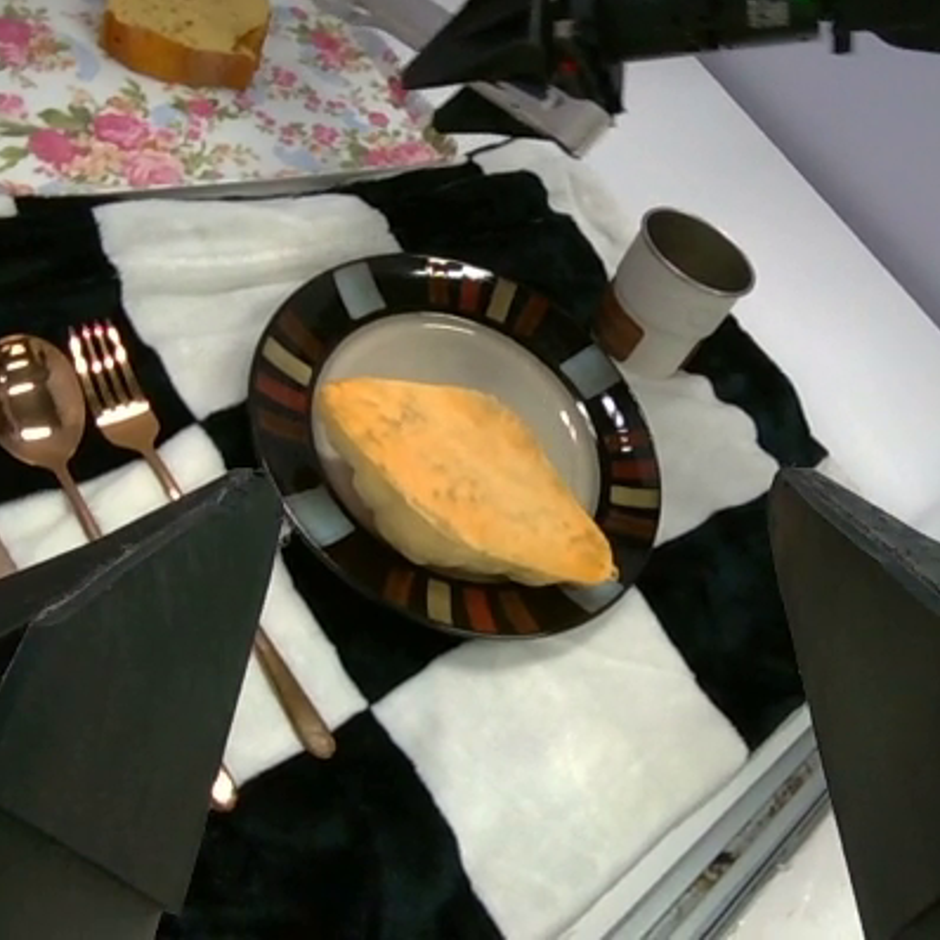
**Question:** From the jaws, how far left or right is the pale-orange bread wedge seen at (457, 478)?
a: 36mm right b: 36mm left
**Answer:** b: 36mm left

**Question:** To get my fingers lined up with the striped plate seen at (388, 315), which way and how far do I move sideways?
a: 82mm right b: 82mm left
**Answer:** b: 82mm left

**Question:** Would the striped plate seen at (388, 315) remain out ahead of the end effector after it moves 100mm forward?
a: Yes b: No
**Answer:** a: Yes

**Question:** How much reach is still needed along the approach axis to get level with the pale-orange bread wedge seen at (457, 478)?
a: 142mm b: 296mm c: 68mm d: 33mm
**Answer:** a: 142mm

